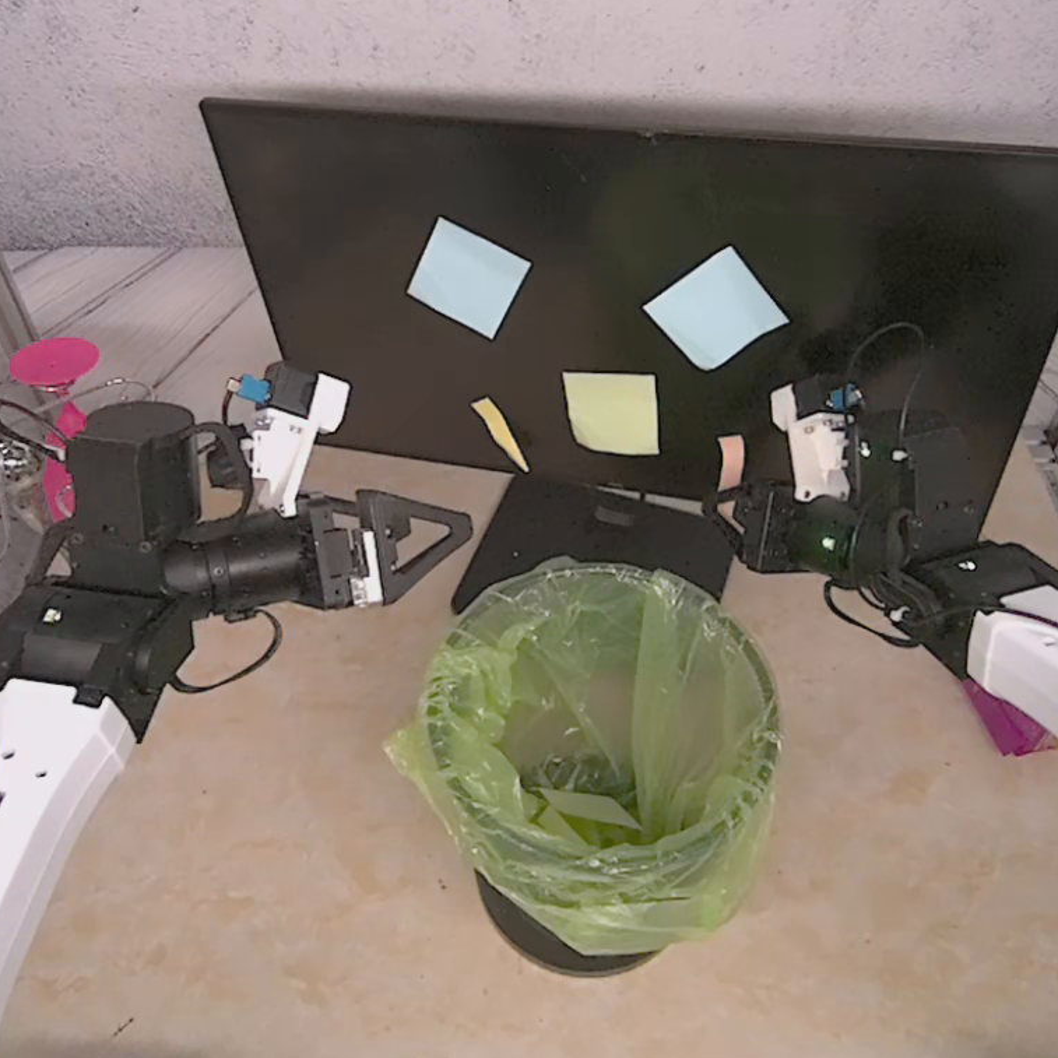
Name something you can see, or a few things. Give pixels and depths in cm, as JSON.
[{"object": "small yellow folded sticky note", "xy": [491, 417], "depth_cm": 92.1}, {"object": "black mesh trash bin", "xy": [600, 963], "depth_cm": 84.8}, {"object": "green plastic bin liner", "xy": [601, 741], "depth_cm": 87.5}, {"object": "black monitor stand base", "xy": [544, 520], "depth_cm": 114.1}]
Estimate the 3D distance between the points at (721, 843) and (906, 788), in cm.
38.9
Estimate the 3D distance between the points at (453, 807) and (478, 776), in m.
0.034
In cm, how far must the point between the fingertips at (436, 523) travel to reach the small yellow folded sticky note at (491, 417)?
25.2
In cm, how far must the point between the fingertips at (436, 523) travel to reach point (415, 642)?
9.6
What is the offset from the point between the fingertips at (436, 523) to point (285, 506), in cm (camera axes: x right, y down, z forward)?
-8.3, -1.0, -7.2
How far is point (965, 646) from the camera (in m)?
0.618
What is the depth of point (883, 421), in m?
0.685
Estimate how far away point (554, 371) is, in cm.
86.2
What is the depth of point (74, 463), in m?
0.533
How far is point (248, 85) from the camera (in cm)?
95.0
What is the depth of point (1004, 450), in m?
0.800
